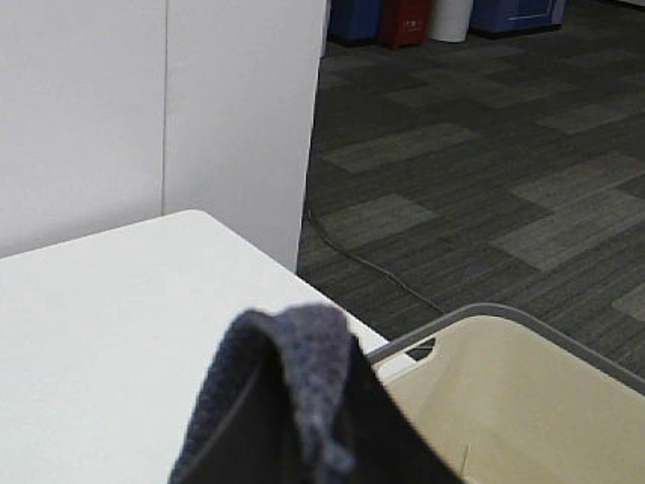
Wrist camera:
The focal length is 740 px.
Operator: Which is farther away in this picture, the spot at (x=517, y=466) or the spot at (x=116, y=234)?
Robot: It would be the spot at (x=116, y=234).
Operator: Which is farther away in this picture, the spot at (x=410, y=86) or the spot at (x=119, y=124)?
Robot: It would be the spot at (x=410, y=86).
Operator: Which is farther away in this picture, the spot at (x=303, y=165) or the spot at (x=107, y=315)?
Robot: It would be the spot at (x=303, y=165).
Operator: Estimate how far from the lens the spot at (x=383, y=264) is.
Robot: Close to 2.84 metres.
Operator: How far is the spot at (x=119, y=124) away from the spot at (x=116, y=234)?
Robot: ~0.18 metres
